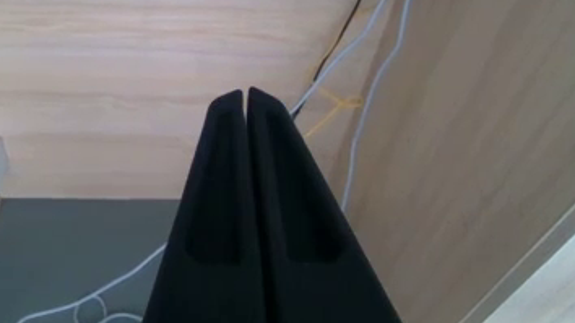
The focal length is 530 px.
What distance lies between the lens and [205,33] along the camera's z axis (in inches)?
35.34

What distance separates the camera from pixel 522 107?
0.63 meters

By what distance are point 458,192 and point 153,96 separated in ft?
1.80

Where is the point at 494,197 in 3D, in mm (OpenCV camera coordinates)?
(233, 40, 672)

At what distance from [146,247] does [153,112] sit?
30.4 cm

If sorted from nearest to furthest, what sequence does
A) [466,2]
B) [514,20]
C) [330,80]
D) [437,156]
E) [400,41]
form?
[514,20], [466,2], [437,156], [400,41], [330,80]

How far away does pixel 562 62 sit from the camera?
57.3 centimetres

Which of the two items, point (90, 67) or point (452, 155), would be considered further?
point (90, 67)

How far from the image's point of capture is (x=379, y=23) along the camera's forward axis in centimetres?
92.2

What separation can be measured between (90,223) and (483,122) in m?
0.82

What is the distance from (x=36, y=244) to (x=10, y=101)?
0.32m

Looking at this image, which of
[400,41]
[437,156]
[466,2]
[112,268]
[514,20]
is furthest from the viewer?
[112,268]

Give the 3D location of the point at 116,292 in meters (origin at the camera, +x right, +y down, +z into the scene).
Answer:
(-0.346, 0.266, 1.071)

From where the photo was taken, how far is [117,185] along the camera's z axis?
1.17 metres

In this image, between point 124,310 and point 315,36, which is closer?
point 315,36

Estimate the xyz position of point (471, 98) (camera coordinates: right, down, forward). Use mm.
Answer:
(224, -79, 713)

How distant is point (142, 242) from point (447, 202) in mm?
657

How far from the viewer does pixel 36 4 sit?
0.80 meters

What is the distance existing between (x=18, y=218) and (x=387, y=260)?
76.1cm

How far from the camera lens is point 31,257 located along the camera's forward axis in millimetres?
1073

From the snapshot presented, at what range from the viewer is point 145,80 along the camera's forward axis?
3.135ft

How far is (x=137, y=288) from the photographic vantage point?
3.569 feet

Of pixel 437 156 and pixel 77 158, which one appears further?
pixel 77 158
